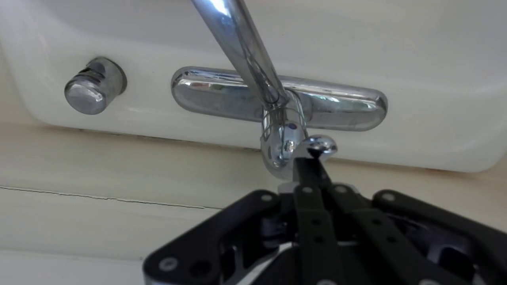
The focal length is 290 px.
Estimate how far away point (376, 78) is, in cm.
34.2
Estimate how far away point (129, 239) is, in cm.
32.1
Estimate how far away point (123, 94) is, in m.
0.353
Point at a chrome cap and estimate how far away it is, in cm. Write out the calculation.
Position in the image: (93, 86)
Edge pixels: (73, 108), (117, 65)
Span in pixels = √((117 - 73)² + (108 - 65)²) = 62 px
True span ≈ 6.8 cm
Distance = focal length × true span / span in pixels = 290 × 6.8 / 62 = 31.8 cm
